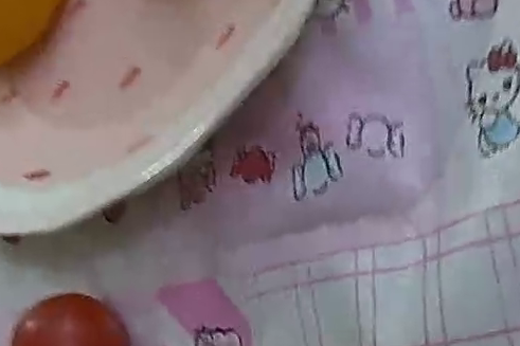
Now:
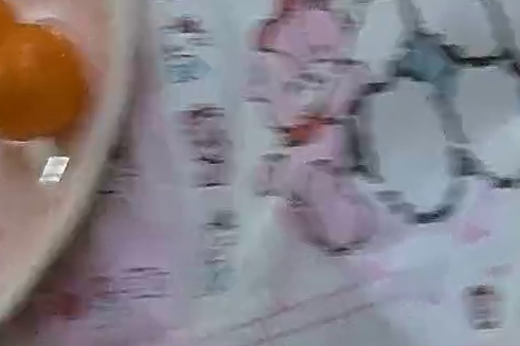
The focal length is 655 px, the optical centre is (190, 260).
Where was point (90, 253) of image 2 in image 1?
[289, 96]
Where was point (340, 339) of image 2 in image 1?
out of view
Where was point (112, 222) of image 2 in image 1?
[323, 57]
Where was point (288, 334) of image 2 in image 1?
out of view
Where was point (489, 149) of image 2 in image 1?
out of view
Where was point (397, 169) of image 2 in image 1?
out of view
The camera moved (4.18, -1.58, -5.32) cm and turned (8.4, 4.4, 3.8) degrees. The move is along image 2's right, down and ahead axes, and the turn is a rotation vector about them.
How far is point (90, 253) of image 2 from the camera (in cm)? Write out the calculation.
Match in image 1: (289, 96)
Lens distortion: too large to triangulate
Depth by eye ≈ 21.2 cm
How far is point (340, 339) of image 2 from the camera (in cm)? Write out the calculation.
Match in image 1: out of view, so can't triangulate
Depth by eye ≈ 15.4 cm
